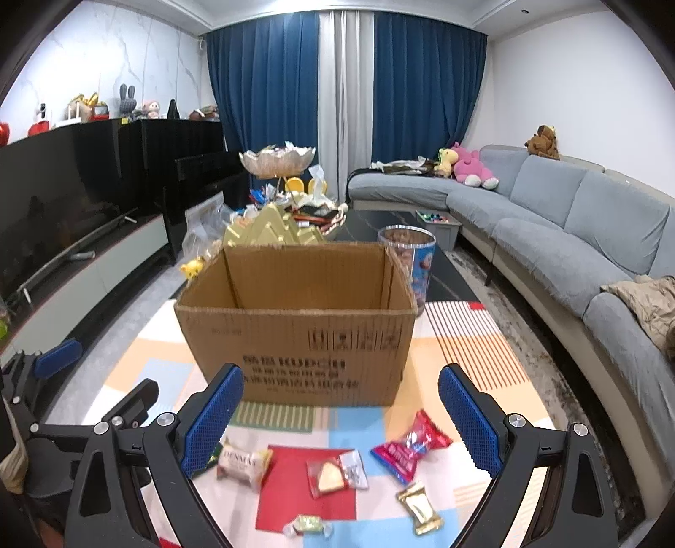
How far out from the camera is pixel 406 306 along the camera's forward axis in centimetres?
24.5

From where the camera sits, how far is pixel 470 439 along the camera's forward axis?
0.08 metres

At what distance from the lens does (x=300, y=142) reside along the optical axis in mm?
2263

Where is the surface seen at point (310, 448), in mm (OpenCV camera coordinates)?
(-34, 175, 247)

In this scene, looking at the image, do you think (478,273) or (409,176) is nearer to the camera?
(478,273)

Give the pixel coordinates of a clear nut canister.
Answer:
(414, 257)

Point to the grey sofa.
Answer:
(570, 219)

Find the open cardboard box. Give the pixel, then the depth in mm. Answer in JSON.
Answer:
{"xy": [295, 337], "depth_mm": 226}

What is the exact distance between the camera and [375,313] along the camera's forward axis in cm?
21.2

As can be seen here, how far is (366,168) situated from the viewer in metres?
2.21

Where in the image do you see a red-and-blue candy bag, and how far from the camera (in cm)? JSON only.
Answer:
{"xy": [411, 447], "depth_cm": 21.9}

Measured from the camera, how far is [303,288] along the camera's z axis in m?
0.37

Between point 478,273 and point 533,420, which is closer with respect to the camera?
point 533,420

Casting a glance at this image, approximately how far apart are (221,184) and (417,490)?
223.2 centimetres

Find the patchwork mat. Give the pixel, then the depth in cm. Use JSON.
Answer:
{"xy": [464, 337], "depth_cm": 40.0}

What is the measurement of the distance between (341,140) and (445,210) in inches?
50.64

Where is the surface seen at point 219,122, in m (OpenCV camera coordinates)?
(-1.287, -1.776, 2.110)

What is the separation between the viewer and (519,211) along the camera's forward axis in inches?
49.51

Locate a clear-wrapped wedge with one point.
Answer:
(333,474)

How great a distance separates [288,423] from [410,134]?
277.0 cm

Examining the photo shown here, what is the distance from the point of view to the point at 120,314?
109.1 cm
